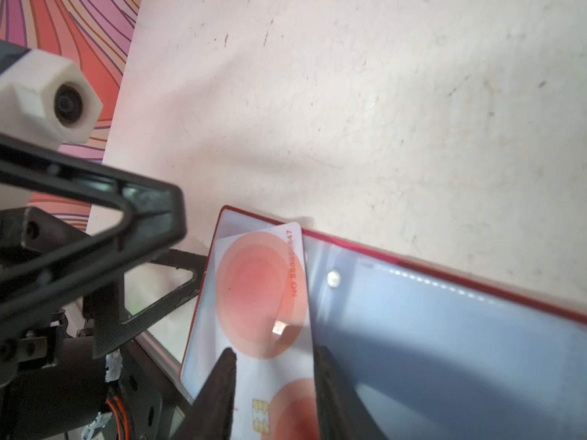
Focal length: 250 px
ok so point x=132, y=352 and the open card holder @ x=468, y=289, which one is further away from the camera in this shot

Point x=132, y=352 is further.

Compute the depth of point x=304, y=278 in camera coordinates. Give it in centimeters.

About 10.3 cm.

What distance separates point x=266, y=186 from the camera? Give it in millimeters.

Its depth is about 140 mm.

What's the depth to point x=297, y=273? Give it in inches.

4.1 in or so.

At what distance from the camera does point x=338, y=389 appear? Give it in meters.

About 0.071 m from the camera.

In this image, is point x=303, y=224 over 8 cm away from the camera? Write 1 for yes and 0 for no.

1

